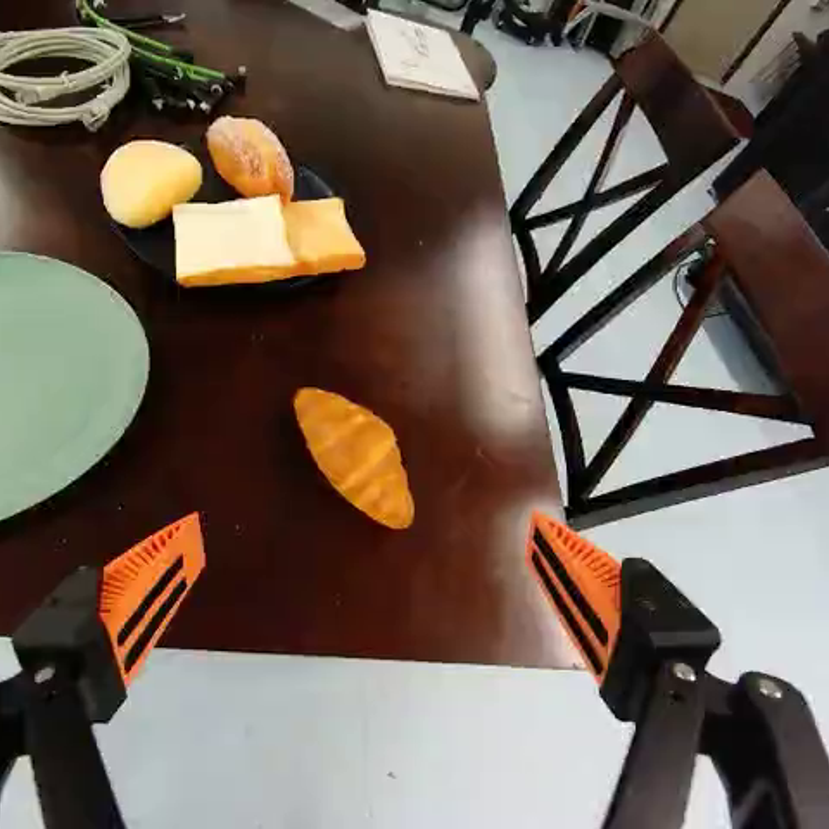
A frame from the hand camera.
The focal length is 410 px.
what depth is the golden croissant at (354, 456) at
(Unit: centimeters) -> 31.8 cm
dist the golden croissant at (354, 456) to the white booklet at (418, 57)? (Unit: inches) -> 31.4 in
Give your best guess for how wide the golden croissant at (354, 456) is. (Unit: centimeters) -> 6.6 cm
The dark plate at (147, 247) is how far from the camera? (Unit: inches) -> 16.1 in
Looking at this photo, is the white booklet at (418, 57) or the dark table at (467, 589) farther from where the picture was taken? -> the white booklet
